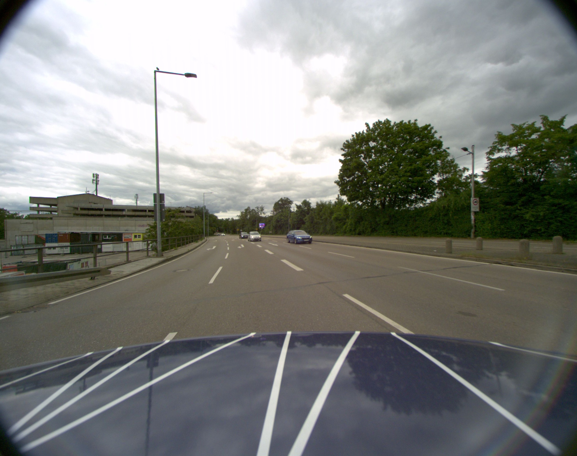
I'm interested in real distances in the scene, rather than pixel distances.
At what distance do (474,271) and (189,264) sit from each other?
40.6 ft

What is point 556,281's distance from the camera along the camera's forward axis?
552cm

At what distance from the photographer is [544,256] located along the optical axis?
851cm

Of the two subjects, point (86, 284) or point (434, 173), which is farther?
point (434, 173)

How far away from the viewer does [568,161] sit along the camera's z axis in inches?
533

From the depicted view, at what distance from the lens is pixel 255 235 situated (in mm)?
29413

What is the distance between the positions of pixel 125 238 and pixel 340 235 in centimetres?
6486

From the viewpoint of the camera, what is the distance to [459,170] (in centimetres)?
2179

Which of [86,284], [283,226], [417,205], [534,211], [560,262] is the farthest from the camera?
[283,226]

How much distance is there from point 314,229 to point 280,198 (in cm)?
2834

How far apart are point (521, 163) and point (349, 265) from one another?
18.1m

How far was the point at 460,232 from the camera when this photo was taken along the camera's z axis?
19425 mm

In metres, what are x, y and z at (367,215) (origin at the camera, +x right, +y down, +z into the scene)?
(13.58, -2.51, 35.42)

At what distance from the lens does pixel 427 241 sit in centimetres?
1929

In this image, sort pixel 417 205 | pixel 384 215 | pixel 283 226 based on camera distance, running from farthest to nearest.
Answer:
pixel 283 226 > pixel 384 215 > pixel 417 205

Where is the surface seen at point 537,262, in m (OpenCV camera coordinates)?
(9.14, 1.17, 7.46)

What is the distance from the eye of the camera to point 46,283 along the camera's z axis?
17.5 feet

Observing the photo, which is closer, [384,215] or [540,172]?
[540,172]

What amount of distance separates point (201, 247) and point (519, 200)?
1128 inches

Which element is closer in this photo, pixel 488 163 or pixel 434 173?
pixel 488 163

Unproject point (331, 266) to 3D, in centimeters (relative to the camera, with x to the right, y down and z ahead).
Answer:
(180, 155, 870)

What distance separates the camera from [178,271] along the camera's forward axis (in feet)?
29.5

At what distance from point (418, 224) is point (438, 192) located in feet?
12.9
